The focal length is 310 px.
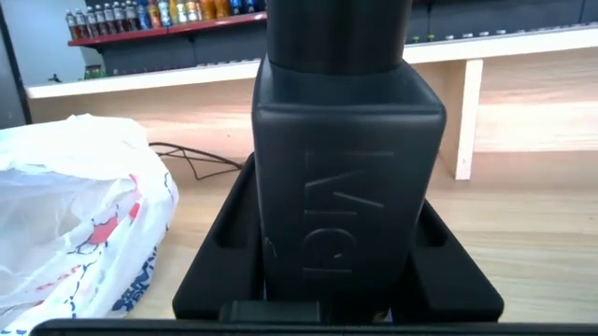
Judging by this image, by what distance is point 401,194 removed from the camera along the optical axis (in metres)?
0.063

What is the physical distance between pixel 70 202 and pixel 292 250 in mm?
438

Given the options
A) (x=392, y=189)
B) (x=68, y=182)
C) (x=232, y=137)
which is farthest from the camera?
(x=232, y=137)

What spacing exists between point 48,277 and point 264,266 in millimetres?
347

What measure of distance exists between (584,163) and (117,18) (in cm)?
211.6

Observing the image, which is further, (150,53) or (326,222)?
(150,53)

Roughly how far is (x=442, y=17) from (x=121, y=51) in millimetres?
1883

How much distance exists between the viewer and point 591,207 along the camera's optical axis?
0.301 metres

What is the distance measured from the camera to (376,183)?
6.1cm

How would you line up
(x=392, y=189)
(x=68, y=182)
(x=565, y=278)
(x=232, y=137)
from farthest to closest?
(x=232, y=137)
(x=68, y=182)
(x=565, y=278)
(x=392, y=189)

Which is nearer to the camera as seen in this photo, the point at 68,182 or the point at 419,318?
the point at 419,318

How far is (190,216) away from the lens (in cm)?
39.4

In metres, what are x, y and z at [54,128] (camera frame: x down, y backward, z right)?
(-0.049, -0.366, -0.293)

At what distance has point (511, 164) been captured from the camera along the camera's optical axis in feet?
1.300

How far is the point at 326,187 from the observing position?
62mm

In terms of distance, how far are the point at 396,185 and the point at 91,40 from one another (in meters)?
2.198

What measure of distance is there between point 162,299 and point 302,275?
236 millimetres

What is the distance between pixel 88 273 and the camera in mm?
222

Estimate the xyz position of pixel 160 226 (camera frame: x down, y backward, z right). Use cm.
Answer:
(5.4, -28.4, -12.7)

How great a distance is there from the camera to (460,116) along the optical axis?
364mm

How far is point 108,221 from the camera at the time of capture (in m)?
0.367

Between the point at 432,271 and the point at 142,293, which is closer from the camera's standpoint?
the point at 432,271

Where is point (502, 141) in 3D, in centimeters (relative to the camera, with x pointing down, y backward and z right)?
(-3.8, -41.8, 28.5)
